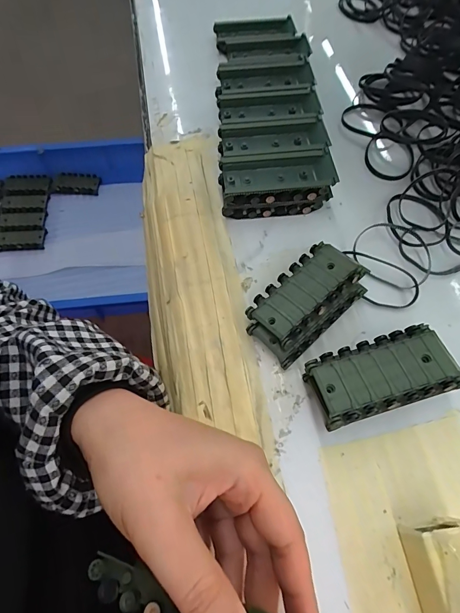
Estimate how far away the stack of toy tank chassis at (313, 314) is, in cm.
27.9
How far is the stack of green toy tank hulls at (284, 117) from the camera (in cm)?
38.2
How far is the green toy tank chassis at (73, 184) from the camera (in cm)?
72.2
